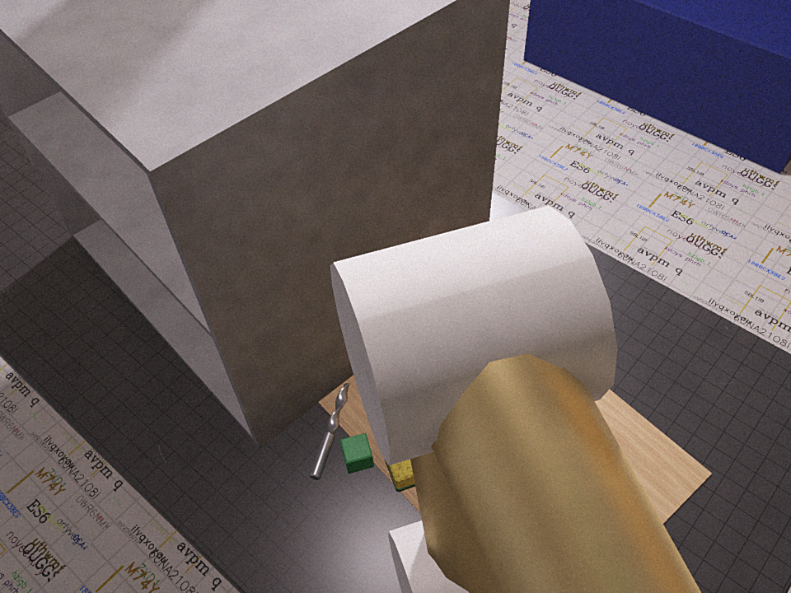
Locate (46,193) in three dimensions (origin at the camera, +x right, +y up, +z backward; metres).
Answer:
(-0.451, 0.134, -0.973)

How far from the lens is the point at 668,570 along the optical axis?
0.295 metres

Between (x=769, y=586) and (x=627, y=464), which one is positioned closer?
(x=627, y=464)

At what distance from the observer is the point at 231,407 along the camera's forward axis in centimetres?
76.1

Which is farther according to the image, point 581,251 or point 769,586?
point 769,586

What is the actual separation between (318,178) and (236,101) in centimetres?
9.4

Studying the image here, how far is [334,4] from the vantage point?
0.554 m

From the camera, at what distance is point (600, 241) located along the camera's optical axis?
5.610ft

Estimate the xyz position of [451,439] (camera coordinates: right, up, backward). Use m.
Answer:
(0.025, -0.062, -0.328)

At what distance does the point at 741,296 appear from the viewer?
1602 millimetres

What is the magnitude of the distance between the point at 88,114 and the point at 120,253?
1.407 ft

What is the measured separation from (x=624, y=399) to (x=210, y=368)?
427 mm

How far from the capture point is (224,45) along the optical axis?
0.527 metres

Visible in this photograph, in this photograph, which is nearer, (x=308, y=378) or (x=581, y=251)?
(x=581, y=251)

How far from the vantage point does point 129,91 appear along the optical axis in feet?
1.637

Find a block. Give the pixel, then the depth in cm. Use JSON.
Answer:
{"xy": [357, 453], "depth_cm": 70.5}

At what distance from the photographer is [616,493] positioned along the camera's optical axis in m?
0.306

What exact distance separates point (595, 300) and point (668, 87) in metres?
1.730
